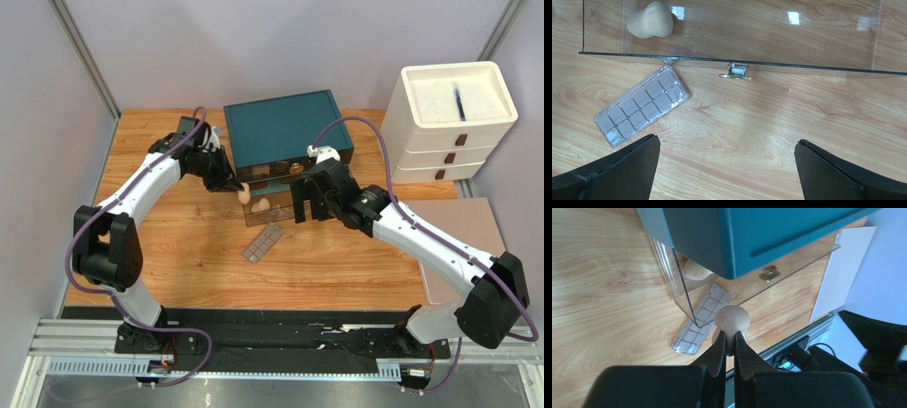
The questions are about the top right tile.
Q1. How far sideways must you move the gripper to be aligned with the drawer seen at (781,33)? Report lengths in m.
A1. 0.068 meters to the right

Q2. In gripper-forward terms, how far away is the drawer seen at (781,33) from the tips? Report lengths in m.
A2. approx. 0.183 meters

